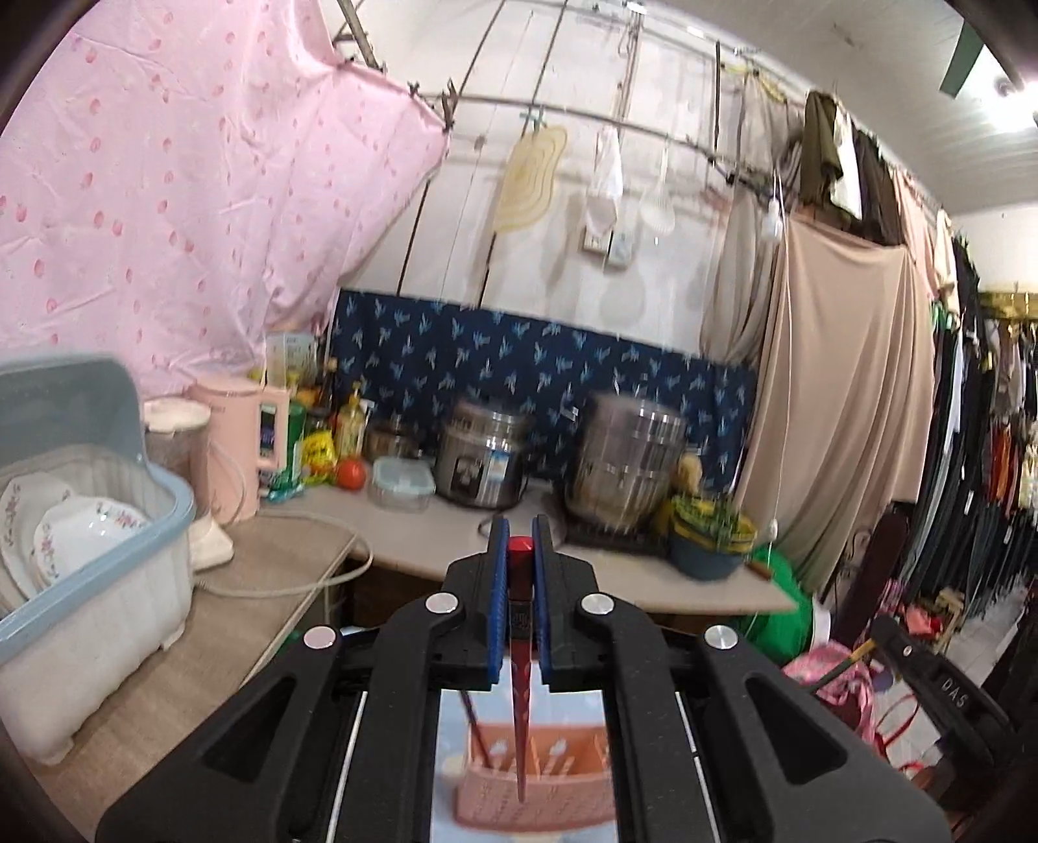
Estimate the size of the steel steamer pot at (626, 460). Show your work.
True span ≈ 33.2 cm
Edge pixels: (603, 529), (646, 400)
Span in the image = √((646 − 603)² + (529 − 400)²) = 136 px
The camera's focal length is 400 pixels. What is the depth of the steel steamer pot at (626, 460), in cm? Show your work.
Distance from the camera = focal length × true span ÷ span in the image = 400 × 33.2 ÷ 136 = 97.6 cm
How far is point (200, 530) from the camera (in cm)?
45.0
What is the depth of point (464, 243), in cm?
125.5
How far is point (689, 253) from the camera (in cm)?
129.0
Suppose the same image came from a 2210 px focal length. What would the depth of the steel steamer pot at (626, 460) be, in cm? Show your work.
Distance from the camera = focal length × true span ÷ span in the image = 2210 × 33.2 ÷ 136 = 539.5 cm
